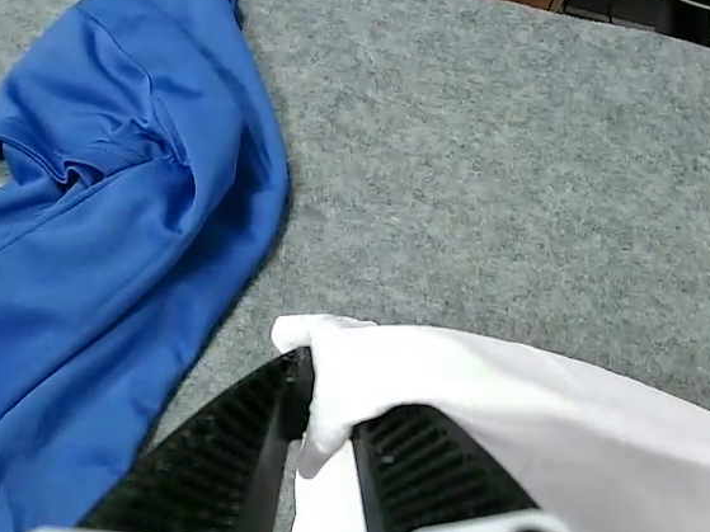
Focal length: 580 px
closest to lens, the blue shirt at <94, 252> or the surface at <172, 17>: The blue shirt at <94, 252>.
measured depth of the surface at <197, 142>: 28.7 cm.
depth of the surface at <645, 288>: 26.8 cm.
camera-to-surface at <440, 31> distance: 34.4 cm.
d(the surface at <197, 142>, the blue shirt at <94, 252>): 7.3 cm.
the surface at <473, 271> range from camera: 28.1 cm.
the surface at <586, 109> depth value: 31.6 cm.
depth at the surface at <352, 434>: 11.5 cm.
